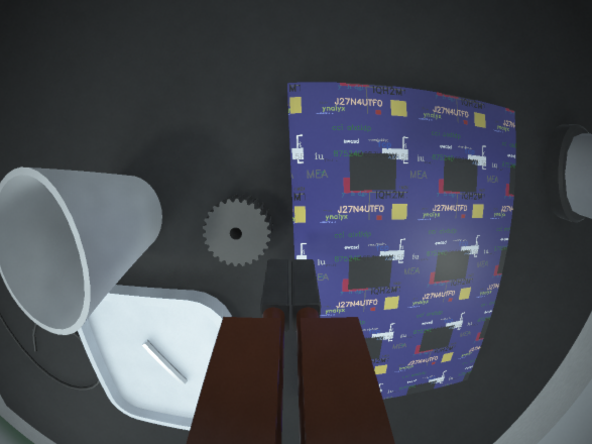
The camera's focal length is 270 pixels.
(1) What distance is the tray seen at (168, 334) from the robot's fingertips (cm)? No need to be exact. Just the number.
Solution: 13
(2) On which side, left or right, of the fingers is the cup?
Solution: left
(3) In the gripper's camera frame: up or down to point at the cup?
Solution: up
